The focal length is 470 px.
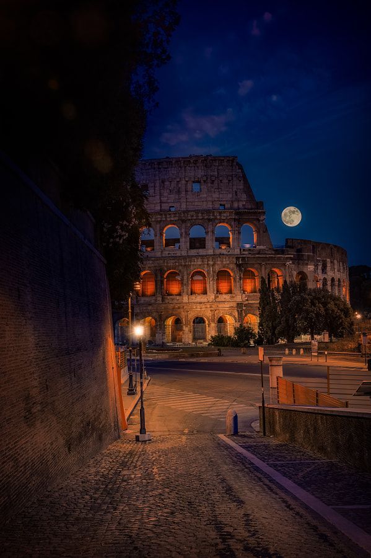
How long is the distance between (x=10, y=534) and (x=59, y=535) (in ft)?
2.01

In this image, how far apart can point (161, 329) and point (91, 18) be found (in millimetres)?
51769

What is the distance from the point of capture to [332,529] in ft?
19.8

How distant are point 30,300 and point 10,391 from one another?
201 cm

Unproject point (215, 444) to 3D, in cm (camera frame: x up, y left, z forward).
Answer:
(-498, -89, 1419)

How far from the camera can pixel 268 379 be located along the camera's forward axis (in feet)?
102

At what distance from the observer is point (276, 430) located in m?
15.9

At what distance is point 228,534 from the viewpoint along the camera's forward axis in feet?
19.2

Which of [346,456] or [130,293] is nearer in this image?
[346,456]

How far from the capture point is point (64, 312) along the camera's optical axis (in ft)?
37.3

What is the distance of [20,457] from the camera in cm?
720

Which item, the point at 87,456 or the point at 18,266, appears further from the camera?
the point at 87,456

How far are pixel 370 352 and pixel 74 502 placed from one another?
109 feet

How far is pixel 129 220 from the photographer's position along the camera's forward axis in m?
20.4

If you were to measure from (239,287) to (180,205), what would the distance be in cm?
1332

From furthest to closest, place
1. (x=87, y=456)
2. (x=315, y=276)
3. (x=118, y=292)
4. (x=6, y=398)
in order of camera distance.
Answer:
(x=315, y=276) > (x=118, y=292) > (x=87, y=456) > (x=6, y=398)

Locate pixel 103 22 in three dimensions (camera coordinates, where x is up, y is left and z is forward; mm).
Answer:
(5164, 1661, 9508)

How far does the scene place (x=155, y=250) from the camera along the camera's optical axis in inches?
2420

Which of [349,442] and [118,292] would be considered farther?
[118,292]

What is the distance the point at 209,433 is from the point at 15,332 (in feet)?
39.3

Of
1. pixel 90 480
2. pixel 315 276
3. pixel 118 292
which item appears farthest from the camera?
pixel 315 276

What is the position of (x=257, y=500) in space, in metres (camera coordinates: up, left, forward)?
(-3.49, -1.14, 7.46)

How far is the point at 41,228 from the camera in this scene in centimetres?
984
